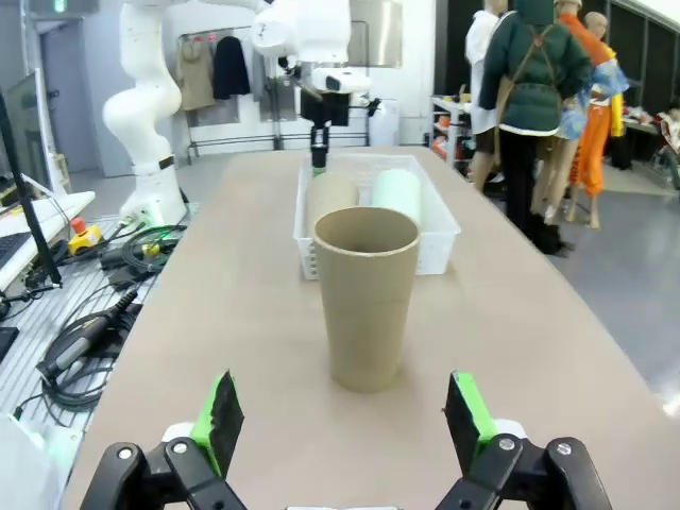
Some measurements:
The range from the camera to the spot at <190, 250> is 23.4 inches.
The range from the camera to the spot at <249, 357> is 15.5 inches.
The range from the camera to the spot at <67, 250> is 32.1 inches.
